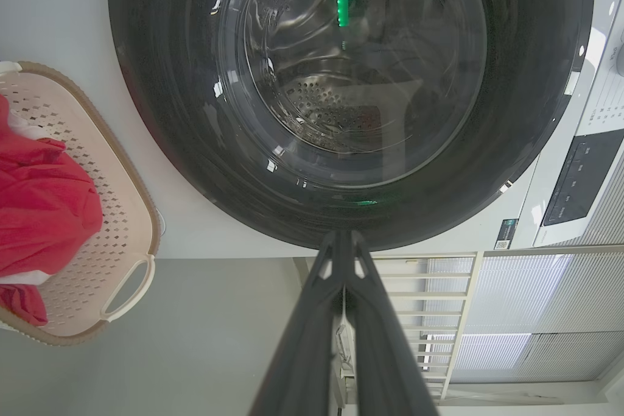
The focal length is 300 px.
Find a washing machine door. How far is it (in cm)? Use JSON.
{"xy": [355, 98], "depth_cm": 39.1}
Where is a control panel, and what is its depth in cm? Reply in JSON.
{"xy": [580, 179], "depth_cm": 42.1}
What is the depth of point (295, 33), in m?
0.358
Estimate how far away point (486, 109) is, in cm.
34.2
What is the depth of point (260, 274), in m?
1.259
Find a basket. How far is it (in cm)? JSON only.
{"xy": [117, 214], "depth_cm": 45.8}
